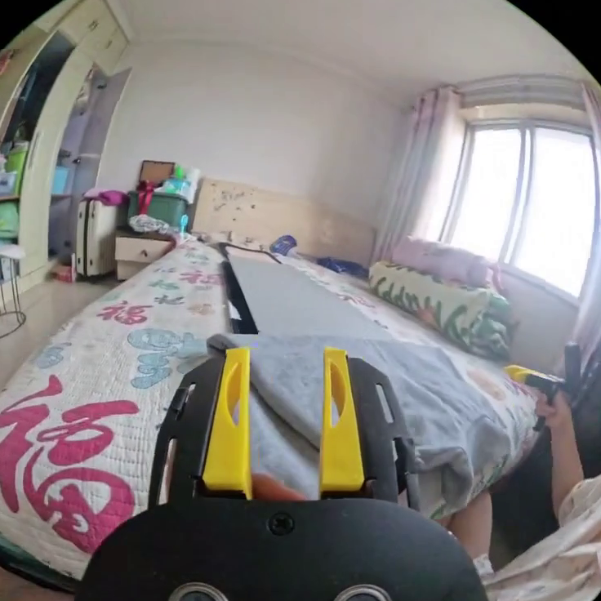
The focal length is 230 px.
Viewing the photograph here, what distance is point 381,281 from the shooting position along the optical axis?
209.8 centimetres

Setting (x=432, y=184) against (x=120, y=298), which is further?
(x=432, y=184)

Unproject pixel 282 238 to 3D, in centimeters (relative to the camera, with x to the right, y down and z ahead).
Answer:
(-23.7, -82.4, 303.0)

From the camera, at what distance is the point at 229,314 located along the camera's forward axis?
68.4 cm

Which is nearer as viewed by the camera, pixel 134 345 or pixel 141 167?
pixel 134 345

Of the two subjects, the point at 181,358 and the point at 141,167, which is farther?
the point at 141,167

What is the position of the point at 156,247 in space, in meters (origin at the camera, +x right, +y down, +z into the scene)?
(-1.409, -0.586, 2.008)

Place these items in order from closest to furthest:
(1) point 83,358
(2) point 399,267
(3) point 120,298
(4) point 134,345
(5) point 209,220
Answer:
(1) point 83,358 → (4) point 134,345 → (3) point 120,298 → (2) point 399,267 → (5) point 209,220

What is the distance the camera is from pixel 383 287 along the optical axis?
2057 millimetres

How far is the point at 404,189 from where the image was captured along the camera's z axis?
2.802 metres

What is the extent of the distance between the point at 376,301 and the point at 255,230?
6.233ft

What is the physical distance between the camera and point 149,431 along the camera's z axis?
0.755 feet

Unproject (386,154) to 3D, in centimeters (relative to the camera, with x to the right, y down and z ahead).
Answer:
(137.6, -239.3, 323.4)

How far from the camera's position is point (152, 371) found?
1.143 ft

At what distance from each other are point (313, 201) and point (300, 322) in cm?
279.6

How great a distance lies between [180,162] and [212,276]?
244.5 centimetres

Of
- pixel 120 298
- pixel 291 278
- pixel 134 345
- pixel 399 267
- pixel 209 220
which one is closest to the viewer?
pixel 134 345

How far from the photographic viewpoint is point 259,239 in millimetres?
2965

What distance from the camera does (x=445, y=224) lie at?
102.70 inches

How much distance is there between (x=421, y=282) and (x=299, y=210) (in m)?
2.007

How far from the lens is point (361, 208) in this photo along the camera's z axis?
3.374 metres

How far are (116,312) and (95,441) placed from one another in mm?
442

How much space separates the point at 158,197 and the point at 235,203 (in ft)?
3.172
